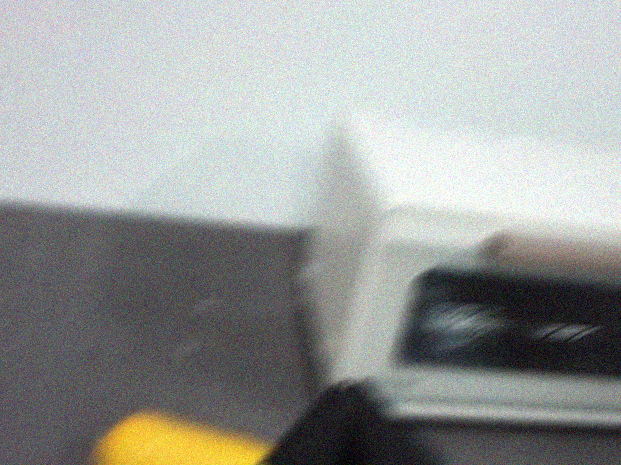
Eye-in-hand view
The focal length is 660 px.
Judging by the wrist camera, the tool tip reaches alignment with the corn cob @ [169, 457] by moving down.
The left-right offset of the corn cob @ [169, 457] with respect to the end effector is 5 inches left.
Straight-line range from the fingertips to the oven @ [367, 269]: 13 inches.
